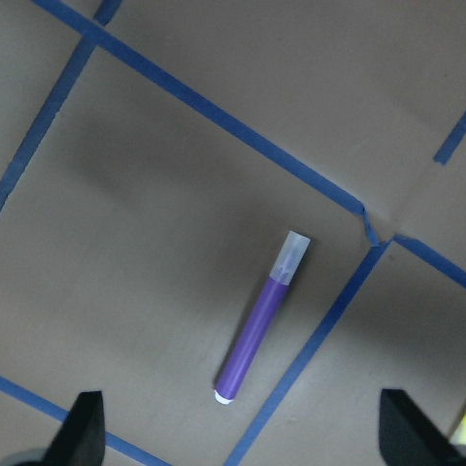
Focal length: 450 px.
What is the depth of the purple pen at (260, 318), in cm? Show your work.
Actual span ~ 13.3 cm
Endpoints: (220, 402), (300, 235)
Span in pixels = sqrt((300 - 220)**2 + (402 - 235)**2) = 185 px
Depth = focal length * actual span / span in pixels = 450 * 13.3 / 185 = 32.4 cm
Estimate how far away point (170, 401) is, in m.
0.330
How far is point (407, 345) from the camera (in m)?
0.333
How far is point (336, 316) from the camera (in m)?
0.326
